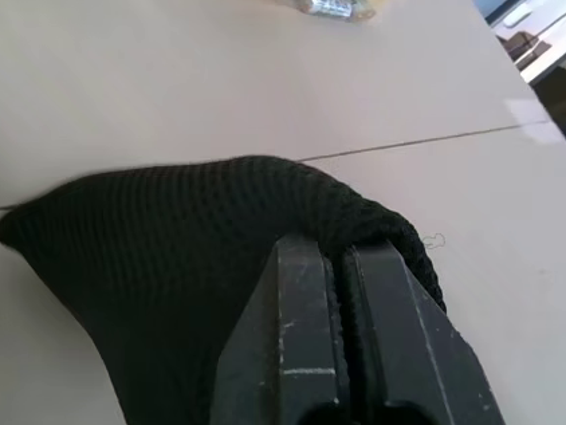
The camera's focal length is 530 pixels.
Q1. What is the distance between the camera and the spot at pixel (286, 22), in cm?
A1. 36.5 cm.

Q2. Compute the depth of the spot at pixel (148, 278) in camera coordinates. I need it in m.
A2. 0.117 m.

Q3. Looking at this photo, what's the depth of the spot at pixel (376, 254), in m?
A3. 0.081 m.

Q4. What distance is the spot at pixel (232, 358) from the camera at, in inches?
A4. 2.5 in.

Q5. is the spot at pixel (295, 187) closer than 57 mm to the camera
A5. Nope.

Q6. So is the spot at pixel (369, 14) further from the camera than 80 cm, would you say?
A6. Nope.

